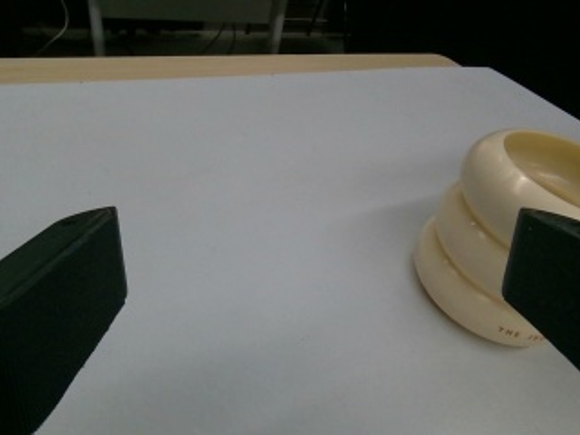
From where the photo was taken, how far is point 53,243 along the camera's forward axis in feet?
0.236

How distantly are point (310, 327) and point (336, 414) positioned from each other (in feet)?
0.158

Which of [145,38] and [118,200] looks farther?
[145,38]

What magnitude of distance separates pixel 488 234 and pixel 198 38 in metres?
2.151

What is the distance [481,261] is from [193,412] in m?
0.164

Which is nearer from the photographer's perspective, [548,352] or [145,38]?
[548,352]

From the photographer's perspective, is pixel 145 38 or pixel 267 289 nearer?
pixel 267 289

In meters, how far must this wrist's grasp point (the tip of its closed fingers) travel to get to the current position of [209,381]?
0.121

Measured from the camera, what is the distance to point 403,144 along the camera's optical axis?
0.397m

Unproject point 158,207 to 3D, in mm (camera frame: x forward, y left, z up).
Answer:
(267, 89, 7)

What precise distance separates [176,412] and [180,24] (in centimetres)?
218.4

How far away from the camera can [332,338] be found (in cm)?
22.2

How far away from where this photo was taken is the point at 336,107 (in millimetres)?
423

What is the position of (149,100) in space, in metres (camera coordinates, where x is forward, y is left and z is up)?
(0.362, 0.130, 0.108)

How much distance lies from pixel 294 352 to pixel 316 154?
0.191 m

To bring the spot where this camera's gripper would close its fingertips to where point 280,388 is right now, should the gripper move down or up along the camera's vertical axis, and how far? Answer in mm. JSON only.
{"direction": "down", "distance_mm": 83}

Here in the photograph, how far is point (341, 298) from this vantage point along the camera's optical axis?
0.244 m

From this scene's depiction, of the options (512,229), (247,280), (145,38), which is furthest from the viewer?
(145,38)

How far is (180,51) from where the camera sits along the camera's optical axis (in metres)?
1.909

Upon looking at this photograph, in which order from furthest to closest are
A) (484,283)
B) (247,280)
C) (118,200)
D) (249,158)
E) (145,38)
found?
(145,38), (249,158), (118,200), (247,280), (484,283)

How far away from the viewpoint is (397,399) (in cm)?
20.4

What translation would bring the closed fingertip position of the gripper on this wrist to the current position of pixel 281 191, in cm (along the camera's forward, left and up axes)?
(19.5, 1.6, 2.2)

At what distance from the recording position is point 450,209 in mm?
230

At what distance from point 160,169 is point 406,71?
1.303 feet

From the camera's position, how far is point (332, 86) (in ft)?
1.512

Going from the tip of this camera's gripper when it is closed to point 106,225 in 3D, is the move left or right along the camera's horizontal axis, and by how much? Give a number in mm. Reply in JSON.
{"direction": "left", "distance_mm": 48}

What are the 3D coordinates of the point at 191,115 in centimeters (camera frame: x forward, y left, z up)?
(35.8, 9.0, 9.3)
